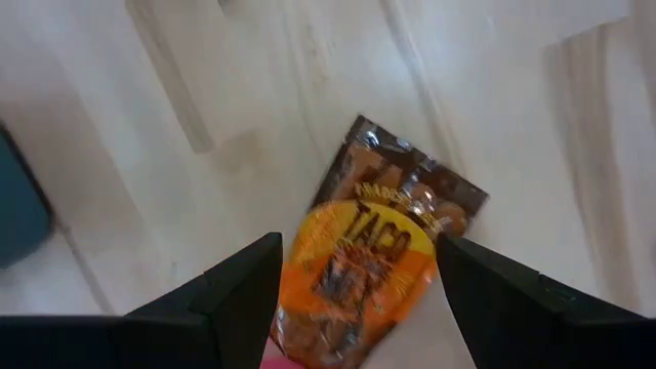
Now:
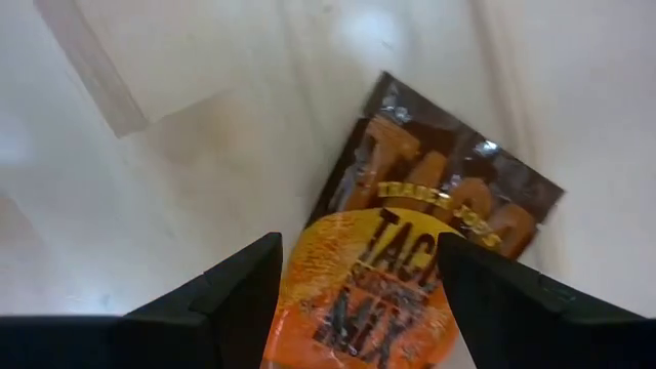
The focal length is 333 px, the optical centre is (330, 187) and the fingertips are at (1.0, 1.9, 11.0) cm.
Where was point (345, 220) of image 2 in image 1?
[334, 209]
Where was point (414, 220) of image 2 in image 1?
[381, 212]
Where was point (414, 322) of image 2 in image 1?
[383, 285]
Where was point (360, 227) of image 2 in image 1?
[344, 214]
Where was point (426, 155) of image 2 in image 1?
[388, 167]
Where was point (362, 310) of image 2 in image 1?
[345, 272]
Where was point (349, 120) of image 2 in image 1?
[336, 145]
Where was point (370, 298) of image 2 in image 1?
[351, 265]
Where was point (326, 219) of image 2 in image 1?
[321, 208]
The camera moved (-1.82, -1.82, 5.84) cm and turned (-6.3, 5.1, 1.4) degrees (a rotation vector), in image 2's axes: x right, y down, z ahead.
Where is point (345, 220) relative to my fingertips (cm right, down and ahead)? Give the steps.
In image 1: (334, 209)
Lens distortion: small
With the camera's turn undone = (334, 209) rotated by (6.3, -5.1, -1.4) degrees = (304, 173)
Disparity in y = 173 - 220 = -47 px
Pixels from centre = 173 - 187 = -14 px
Depth = (focal length * move down - pixels from centre * move ahead) / disparity = (333 * (-1.82) - (-14) * 5.84) / (-47) = (-606.06 - (-81.76)) / (-47) = -524.3 / (-47) = 11.2 cm
Right of the camera = (x - centre x) * depth / focal length = (345 - 330) * 11.2 / 333 = 0.5 cm
Down from the camera = (y - centre y) * depth / focal length = (220 - 187) * 11.2 / 333 = 1.1 cm
Offset = (right, down, depth) - fingertips = (0.5, 1.1, 11.2) - (1.0, 1.9, 11.0) = (-0.5, -0.8, 0.2) cm
Between the fingers? yes
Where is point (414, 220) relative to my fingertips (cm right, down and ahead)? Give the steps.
In image 1: (381, 212)
Lens distortion: small
With the camera's turn undone = (381, 212) rotated by (6.3, -5.1, -1.4) degrees = (351, 174)
Disparity in x = 351 - 414 = -63 px
Pixels from centre = 351 - 330 = 21 px
Depth = (focal length * move right - pixels from centre * move ahead) / disparity = (333 * (-1.82) - 21 * 5.84) / (-63) = (-606.06 - 122.64) / (-63) = -728.7 / (-63) = 11.6 cm
Right of the camera = (x - centre x) * depth / focal length = (414 - 330) * 11.6 / 333 = 2.9 cm
Down from the camera = (y - centre y) * depth / focal length = (220 - 187) * 11.6 / 333 = 1.1 cm
Offset = (right, down, depth) - fingertips = (2.9, 1.1, 11.6) - (1.0, 1.9, 11.0) = (1.9, -0.8, 0.6) cm
Between the fingers? maybe
